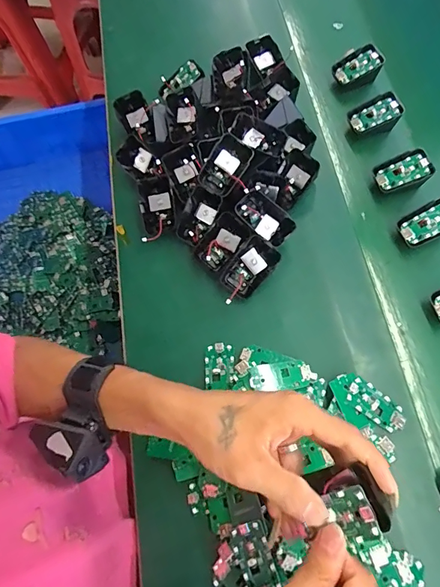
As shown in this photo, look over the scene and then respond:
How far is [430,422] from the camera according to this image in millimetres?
417

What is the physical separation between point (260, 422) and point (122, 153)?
39.1cm

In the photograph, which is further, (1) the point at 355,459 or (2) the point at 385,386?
(2) the point at 385,386

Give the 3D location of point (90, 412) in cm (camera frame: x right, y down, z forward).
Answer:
(-10.0, 9.2, 32.5)

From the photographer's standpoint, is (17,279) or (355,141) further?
(17,279)

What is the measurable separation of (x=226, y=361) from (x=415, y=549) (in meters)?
0.248

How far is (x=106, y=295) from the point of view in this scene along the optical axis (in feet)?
2.799

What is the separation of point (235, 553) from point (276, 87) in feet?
1.822

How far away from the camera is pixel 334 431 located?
0.265 metres

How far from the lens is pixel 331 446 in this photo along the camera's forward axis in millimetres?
265

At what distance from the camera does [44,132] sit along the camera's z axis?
961 millimetres

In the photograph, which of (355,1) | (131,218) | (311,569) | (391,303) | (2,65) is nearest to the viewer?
(311,569)

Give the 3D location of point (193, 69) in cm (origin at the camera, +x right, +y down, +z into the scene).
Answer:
(-3.6, -31.1, 53.7)

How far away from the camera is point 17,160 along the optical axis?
102.0 centimetres

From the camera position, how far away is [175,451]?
0.413 metres

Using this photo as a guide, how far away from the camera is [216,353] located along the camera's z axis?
447mm

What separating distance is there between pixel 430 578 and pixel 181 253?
0.409 metres

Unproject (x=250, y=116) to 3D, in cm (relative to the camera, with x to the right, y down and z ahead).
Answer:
(3.9, -22.5, 48.9)

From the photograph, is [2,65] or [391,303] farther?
[2,65]

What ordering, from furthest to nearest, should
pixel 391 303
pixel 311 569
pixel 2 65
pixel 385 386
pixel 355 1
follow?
pixel 2 65, pixel 355 1, pixel 391 303, pixel 385 386, pixel 311 569

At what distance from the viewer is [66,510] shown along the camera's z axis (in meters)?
0.322

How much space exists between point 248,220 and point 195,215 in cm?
7.1

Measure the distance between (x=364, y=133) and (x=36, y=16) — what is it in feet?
5.320
